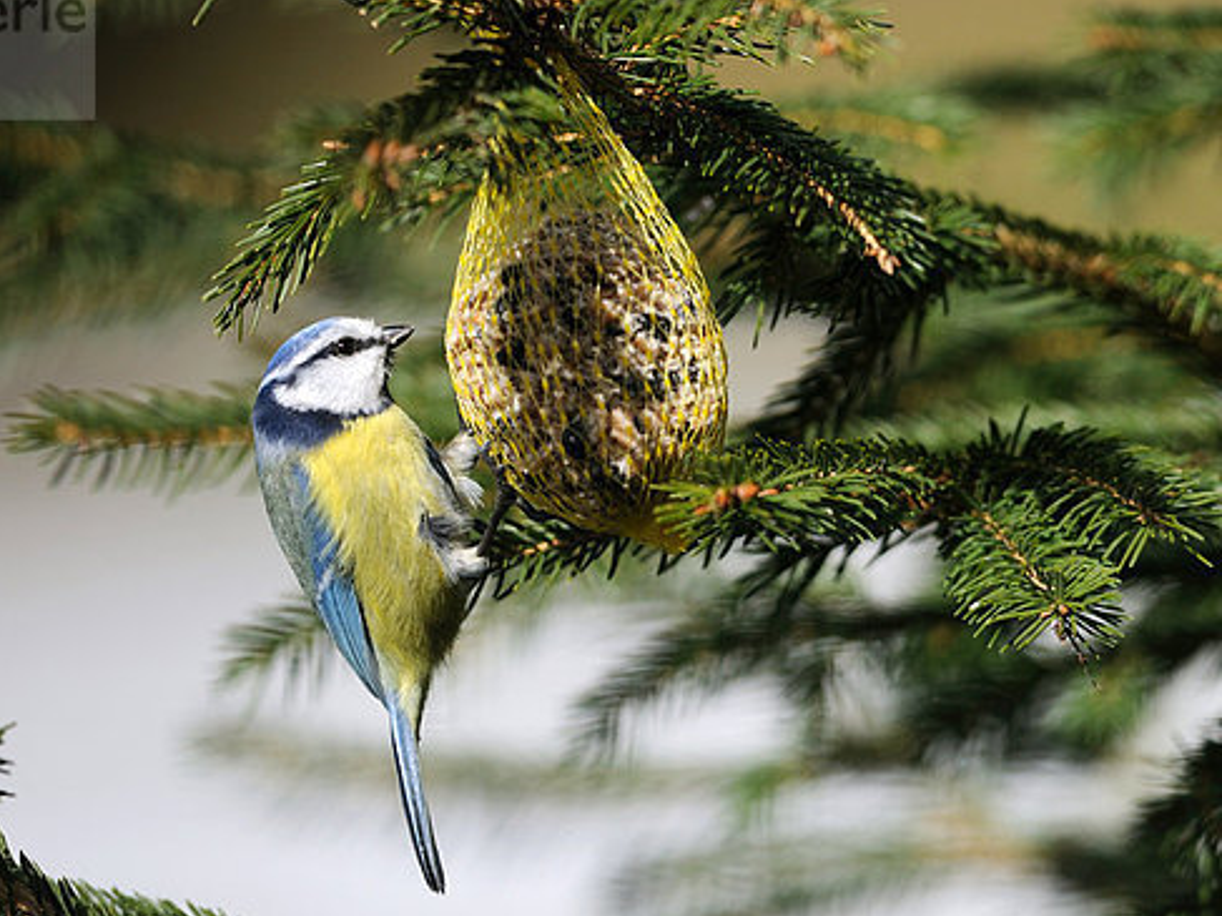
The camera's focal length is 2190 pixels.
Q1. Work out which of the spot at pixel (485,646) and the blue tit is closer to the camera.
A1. blue tit

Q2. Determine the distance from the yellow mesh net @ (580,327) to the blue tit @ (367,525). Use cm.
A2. 8.5

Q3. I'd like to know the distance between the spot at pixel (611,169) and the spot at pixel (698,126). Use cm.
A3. 2.2

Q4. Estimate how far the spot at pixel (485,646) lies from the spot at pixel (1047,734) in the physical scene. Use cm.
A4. 16.1

